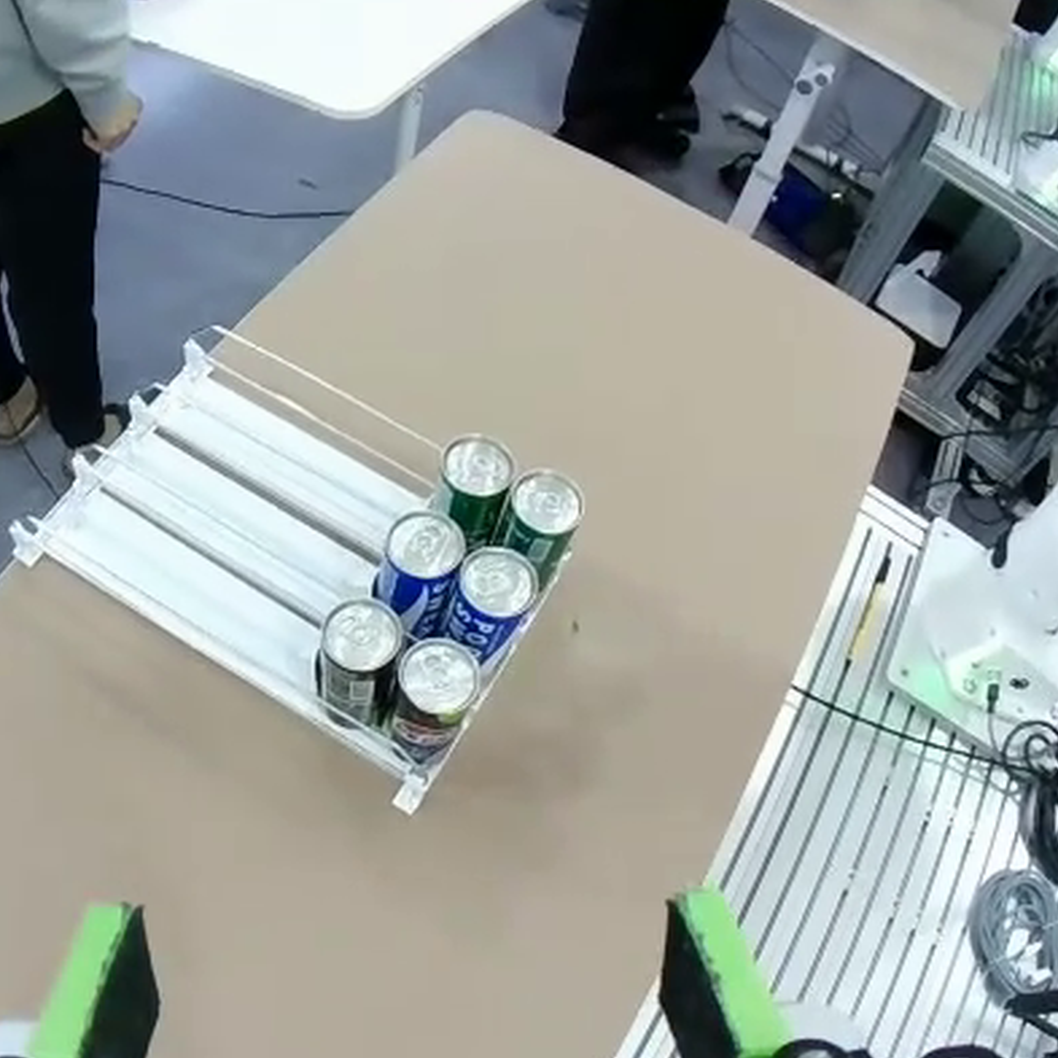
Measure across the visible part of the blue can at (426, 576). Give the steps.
Real span ≈ 4.7 cm
Edges: (382, 564), (452, 583)
Apparent span = √((452 − 382)² + (583 − 564)²) = 73 px
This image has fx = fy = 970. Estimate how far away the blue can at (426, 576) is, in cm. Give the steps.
Distance from the camera = focal length × real span ÷ apparent span = 970 × 4.7 ÷ 73 = 62.5 cm
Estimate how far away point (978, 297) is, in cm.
204.3
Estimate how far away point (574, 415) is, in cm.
87.1
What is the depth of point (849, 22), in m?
1.41
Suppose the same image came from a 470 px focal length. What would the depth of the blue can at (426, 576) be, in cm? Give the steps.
Distance from the camera = focal length × real span ÷ apparent span = 470 × 4.7 ÷ 73 = 30.3 cm
